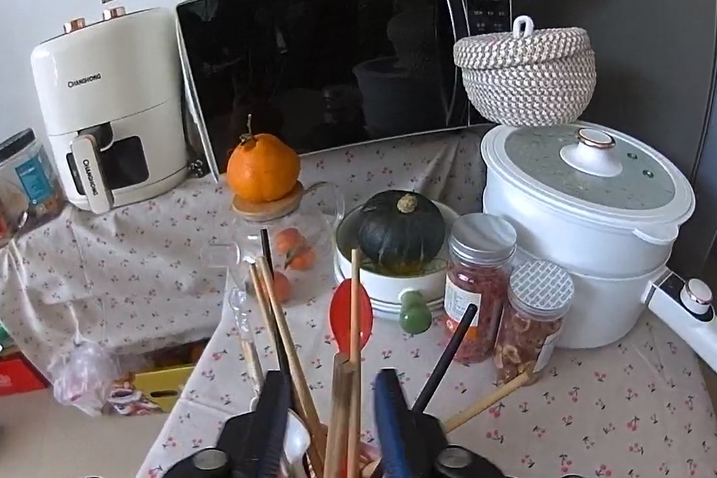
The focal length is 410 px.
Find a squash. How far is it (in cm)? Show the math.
Pixel: (262, 165)
Opposite edges: (235, 195), (280, 140)
Apparent span = √((280 − 235)² + (195 − 140)²) = 71 px
Real span ≈ 7.5 cm
Depth = focal length × real span ÷ apparent span = 410 × 7.5 ÷ 71 = 43.3 cm
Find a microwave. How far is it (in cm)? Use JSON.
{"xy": [317, 55], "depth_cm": 45.2}
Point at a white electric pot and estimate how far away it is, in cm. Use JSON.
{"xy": [592, 200], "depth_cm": 28.7}
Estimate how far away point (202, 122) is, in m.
0.470
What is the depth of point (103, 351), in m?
0.602
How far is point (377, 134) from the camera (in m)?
0.543
